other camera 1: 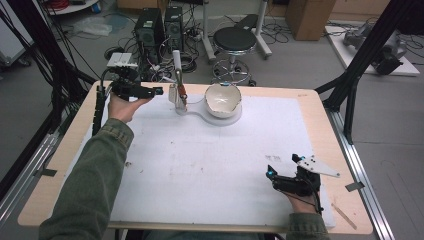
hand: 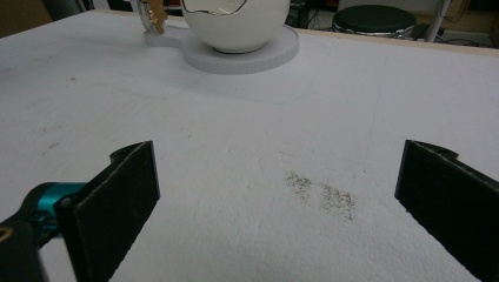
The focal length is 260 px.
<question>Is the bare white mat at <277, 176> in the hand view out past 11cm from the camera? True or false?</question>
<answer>True.</answer>
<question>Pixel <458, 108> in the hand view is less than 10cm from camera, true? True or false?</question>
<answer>False.</answer>
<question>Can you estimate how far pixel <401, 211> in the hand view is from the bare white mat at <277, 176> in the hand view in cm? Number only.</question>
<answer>8.4</answer>
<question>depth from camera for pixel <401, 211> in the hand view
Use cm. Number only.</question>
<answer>16.3</answer>
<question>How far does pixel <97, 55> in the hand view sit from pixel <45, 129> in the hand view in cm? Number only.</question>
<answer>18.5</answer>
